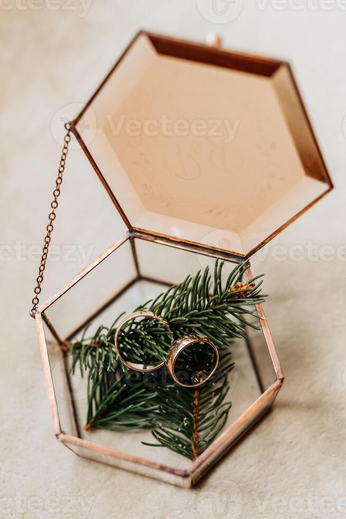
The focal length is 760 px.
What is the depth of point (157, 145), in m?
0.246
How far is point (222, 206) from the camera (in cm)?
26.0
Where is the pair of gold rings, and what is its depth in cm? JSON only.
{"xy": [174, 355], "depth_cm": 25.8}
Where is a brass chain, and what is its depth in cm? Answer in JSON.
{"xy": [51, 219], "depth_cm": 26.7}
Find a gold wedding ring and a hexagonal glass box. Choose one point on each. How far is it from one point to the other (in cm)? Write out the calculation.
Gold wedding ring: at (135, 364), depth ~ 27.2 cm
Hexagonal glass box: at (181, 216), depth ~ 26.9 cm
Gap in the image plane ~ 5.5 cm
Depth gap = 27.2 - 26.9 = 0.3 cm
Total distance = sqrt(gap in the image plane**2 + depth gap**2) = sqrt(5.5**2 + 0.3**2) = 5.5 cm
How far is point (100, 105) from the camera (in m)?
0.236
